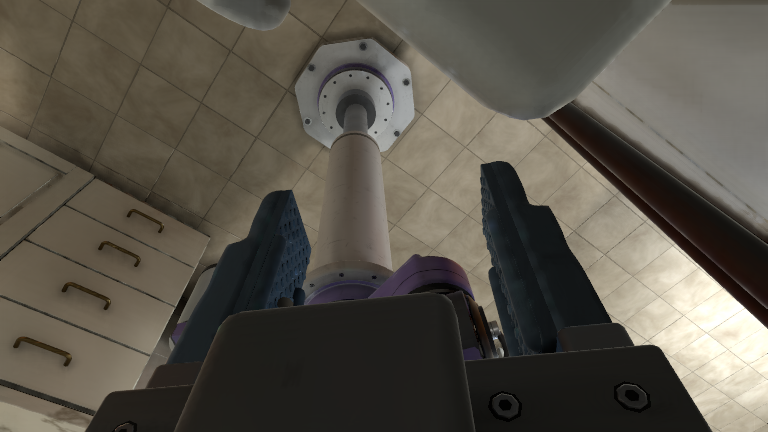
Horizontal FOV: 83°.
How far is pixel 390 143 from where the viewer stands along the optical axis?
143.3cm

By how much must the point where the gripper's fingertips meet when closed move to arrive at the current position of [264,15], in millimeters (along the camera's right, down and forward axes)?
(-25, -35, -76)

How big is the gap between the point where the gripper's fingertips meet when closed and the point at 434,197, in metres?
1.454

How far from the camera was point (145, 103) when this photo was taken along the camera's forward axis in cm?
137.3

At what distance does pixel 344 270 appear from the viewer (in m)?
0.515

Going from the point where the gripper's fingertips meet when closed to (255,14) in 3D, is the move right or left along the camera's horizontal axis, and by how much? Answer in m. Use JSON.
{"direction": "left", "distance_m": 0.026}

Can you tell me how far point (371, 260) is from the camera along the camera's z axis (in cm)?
58.0

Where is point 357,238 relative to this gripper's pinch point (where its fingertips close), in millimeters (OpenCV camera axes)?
(-39, 34, 456)

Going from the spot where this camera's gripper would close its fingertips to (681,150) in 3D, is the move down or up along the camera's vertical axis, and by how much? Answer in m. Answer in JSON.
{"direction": "up", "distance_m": 0.018}

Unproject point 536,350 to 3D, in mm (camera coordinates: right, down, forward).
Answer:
(30, 27, 87)

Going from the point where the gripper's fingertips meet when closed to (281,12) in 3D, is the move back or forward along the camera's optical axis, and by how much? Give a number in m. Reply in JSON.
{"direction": "back", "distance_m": 0.073}

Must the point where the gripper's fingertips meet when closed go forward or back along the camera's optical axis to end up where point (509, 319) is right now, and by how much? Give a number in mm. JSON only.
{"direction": "back", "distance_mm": 39}

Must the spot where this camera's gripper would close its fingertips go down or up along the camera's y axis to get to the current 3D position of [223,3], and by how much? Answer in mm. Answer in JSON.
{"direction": "up", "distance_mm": 35}

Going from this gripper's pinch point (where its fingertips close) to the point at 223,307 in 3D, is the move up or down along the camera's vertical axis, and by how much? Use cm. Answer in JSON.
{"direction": "down", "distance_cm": 2.5}

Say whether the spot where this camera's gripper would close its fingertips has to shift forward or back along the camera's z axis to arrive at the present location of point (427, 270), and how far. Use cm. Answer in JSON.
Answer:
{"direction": "forward", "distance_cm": 25.9}

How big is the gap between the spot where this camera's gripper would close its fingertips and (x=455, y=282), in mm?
265

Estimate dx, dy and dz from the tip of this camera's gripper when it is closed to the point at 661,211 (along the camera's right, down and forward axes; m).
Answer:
(0.128, 0.000, 0.047)

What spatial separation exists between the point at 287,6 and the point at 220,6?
0.58 inches
